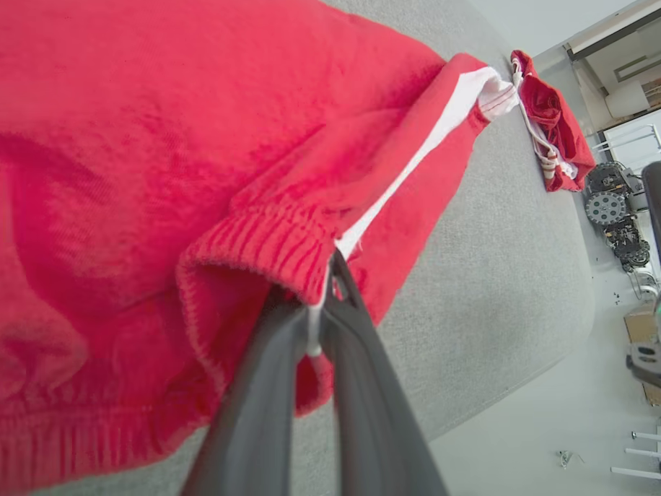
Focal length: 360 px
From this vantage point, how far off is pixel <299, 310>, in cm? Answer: Pixel <299, 310> is at a depth of 7.7 cm.
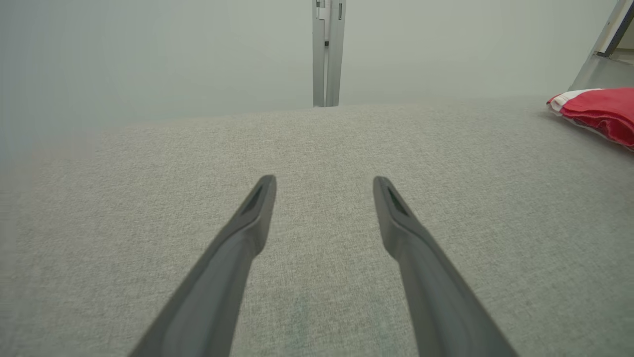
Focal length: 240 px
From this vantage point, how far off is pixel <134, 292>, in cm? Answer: Pixel <134, 292> is at a depth of 15.6 cm.
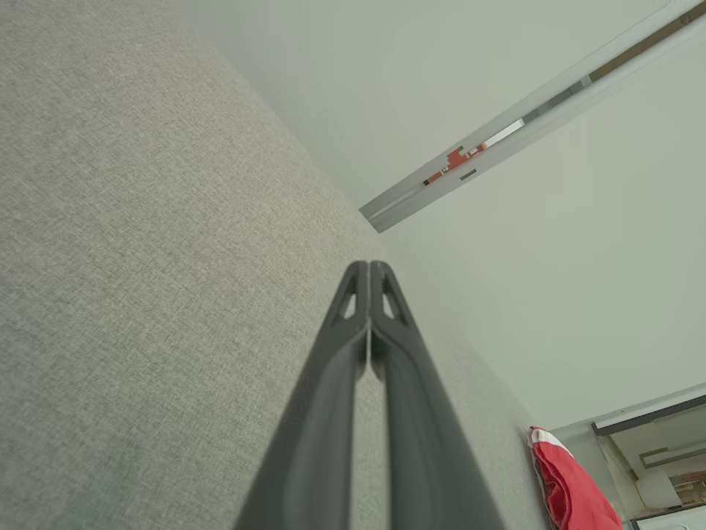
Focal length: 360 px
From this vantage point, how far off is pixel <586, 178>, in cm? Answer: Pixel <586, 178> is at a depth of 70.4 cm.
